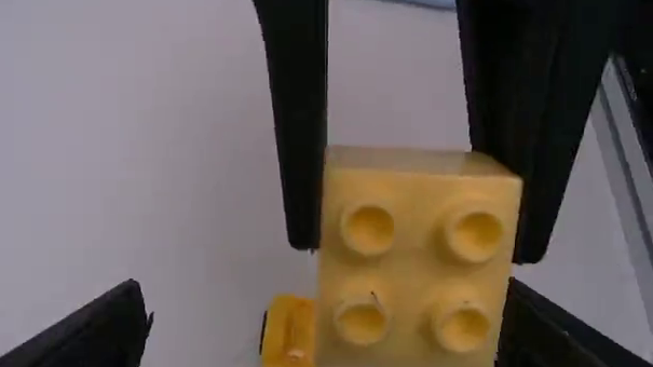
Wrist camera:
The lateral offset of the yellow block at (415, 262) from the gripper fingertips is 1.5 centimeters to the right.
